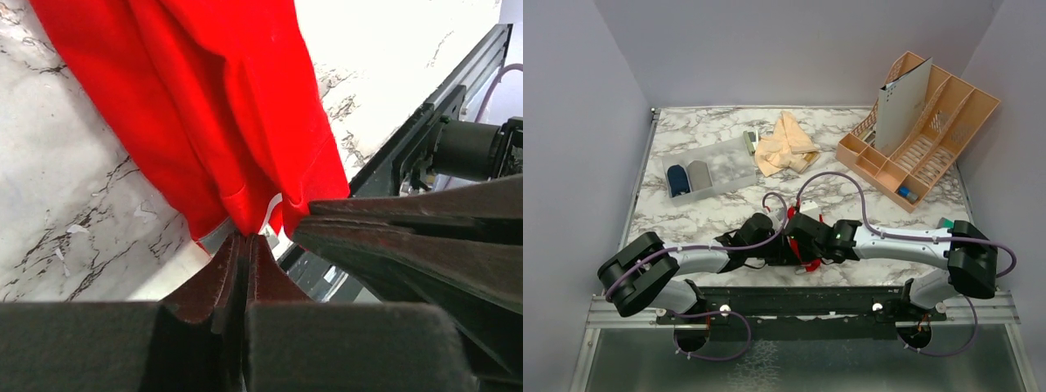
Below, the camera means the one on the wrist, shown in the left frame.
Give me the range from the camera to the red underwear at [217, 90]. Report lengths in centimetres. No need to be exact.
Looks like 12 centimetres.
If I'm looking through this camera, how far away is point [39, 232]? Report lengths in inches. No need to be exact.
Around 4 inches.
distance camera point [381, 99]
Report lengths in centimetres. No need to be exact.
It's 27 centimetres away.
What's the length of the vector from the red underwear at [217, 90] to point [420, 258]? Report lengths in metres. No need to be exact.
Estimated: 0.08 metres.
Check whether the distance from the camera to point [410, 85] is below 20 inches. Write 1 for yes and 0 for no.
1
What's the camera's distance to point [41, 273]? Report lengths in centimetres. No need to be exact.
Point [41, 273] sits about 11 centimetres away.
